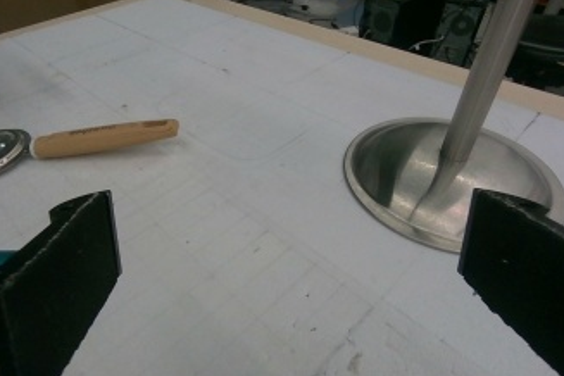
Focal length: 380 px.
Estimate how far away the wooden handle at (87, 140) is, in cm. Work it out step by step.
True span ≈ 12.1 cm
Edges: (31, 149), (178, 128)
Span in the image = √((178 - 31)² + (149 - 128)²) = 148 px
Depth = focal length · true span / span in the image = 380 · 12.1 / 148 = 31.1 cm
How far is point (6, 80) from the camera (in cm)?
42.9
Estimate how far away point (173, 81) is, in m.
0.405
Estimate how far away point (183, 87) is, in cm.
39.5
